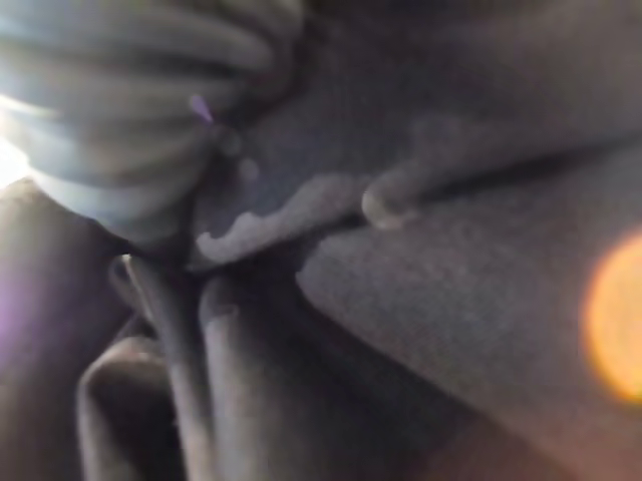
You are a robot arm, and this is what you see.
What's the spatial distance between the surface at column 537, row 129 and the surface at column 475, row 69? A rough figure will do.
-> 13 mm
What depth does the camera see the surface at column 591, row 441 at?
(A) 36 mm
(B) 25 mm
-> (A) 36 mm
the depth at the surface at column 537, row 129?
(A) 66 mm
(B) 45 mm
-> (B) 45 mm
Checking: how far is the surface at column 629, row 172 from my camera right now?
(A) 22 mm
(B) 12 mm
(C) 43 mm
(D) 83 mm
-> (C) 43 mm
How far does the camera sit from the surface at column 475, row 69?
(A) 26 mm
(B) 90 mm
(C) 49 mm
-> (C) 49 mm
